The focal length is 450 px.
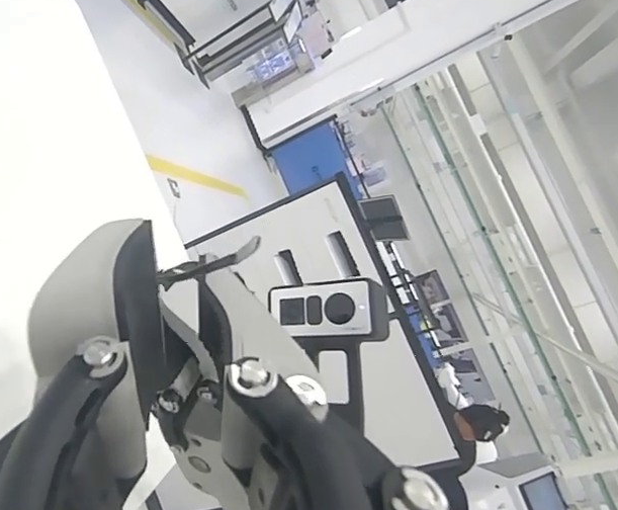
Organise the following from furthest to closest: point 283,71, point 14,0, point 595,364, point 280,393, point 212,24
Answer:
point 595,364 > point 283,71 > point 212,24 > point 14,0 > point 280,393

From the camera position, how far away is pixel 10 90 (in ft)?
1.075

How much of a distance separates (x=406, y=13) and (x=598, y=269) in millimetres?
2707

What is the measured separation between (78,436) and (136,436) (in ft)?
0.053

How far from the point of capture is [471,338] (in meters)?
4.971

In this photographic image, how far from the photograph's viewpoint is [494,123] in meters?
4.685

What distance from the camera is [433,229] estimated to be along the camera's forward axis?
15.953ft

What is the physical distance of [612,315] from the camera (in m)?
4.618

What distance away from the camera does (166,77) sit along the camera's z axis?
235.8 centimetres

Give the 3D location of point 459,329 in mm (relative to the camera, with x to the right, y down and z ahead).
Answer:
(1286, 690, 4962)

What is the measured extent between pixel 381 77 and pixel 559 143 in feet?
5.695

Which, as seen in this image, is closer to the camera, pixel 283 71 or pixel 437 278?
pixel 283 71

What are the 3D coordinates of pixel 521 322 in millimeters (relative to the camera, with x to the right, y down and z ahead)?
(1784, 596, 4955)

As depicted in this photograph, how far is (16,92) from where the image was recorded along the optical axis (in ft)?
1.099

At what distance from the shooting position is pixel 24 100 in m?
0.343

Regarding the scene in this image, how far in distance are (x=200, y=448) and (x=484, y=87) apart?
491.3 cm

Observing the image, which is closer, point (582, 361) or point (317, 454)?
point (317, 454)

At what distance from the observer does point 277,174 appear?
12.568 feet

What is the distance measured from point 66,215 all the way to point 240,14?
3.006m

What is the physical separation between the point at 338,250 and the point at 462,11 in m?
2.782

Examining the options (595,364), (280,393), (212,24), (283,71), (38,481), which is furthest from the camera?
(595,364)

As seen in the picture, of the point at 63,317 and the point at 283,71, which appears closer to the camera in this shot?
the point at 63,317

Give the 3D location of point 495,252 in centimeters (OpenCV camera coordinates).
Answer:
(156.6, -4.6, 488.7)
